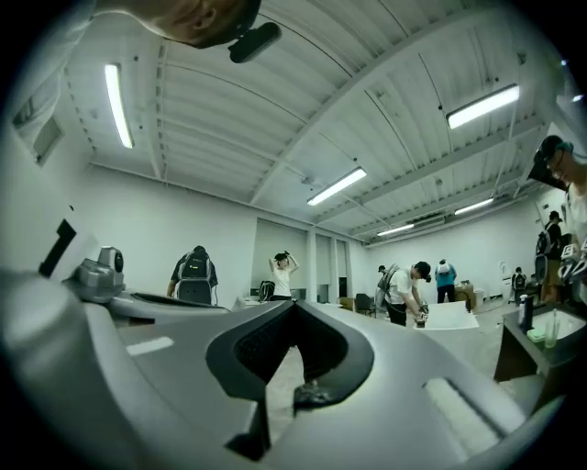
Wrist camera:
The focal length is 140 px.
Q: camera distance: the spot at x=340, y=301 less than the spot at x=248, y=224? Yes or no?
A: no
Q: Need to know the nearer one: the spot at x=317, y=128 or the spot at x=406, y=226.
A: the spot at x=317, y=128
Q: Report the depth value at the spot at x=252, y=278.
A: 8.9 ft
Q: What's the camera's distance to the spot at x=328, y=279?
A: 13.0 ft
